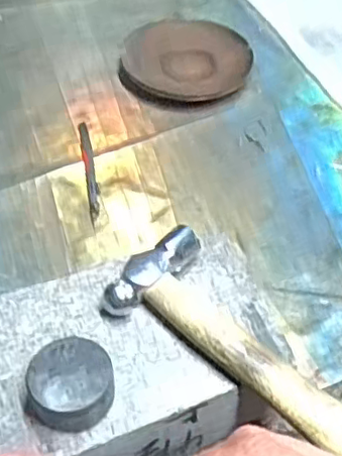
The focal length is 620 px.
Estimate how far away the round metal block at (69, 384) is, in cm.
28.4
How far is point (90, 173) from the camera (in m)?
0.47
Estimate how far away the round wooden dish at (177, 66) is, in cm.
54.6
